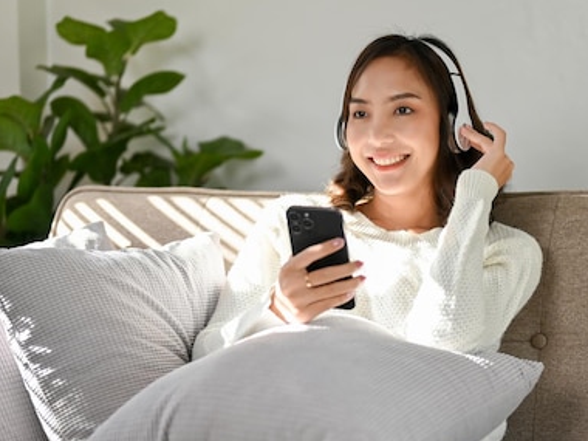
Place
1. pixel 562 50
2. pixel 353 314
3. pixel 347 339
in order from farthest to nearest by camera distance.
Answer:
pixel 562 50
pixel 353 314
pixel 347 339

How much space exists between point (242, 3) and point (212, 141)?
16.6 inches

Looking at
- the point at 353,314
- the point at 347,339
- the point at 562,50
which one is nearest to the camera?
the point at 347,339

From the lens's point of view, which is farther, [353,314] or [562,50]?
[562,50]

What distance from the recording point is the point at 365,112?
205 cm

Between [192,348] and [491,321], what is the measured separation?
0.49 meters

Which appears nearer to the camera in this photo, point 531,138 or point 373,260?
point 373,260

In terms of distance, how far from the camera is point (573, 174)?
10.4ft

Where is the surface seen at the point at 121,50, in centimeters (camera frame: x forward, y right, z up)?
(349, -50, 49)

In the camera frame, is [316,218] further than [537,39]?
No

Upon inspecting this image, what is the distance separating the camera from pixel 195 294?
201 cm

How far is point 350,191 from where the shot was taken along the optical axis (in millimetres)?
2143

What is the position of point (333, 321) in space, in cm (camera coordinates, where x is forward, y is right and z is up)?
(174, 6, -15)

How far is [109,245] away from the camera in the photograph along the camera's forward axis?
215cm

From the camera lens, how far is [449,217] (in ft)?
6.29

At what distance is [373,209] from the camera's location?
212 centimetres

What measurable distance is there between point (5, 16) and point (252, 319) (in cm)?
224

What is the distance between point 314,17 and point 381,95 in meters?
1.49

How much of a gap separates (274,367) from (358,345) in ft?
0.39

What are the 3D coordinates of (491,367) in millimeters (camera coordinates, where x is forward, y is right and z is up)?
(1629, 271, -202)

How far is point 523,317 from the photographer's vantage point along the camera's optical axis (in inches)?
76.5

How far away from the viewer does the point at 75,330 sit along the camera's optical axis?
6.01 feet

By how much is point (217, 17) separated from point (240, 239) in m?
1.54
